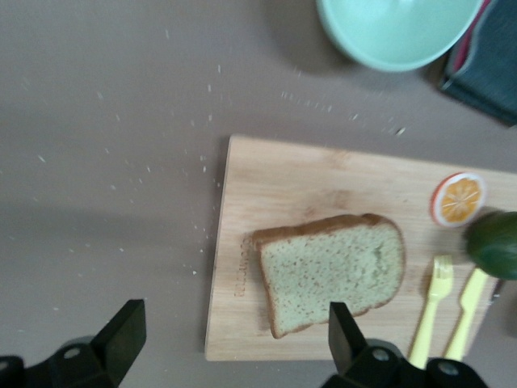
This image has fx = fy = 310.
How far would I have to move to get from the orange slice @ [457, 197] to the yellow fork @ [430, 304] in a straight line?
Looks like 4.9 inches.
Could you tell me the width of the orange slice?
I'd put it at 2.4 inches.
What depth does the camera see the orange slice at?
12.0 inches or so.
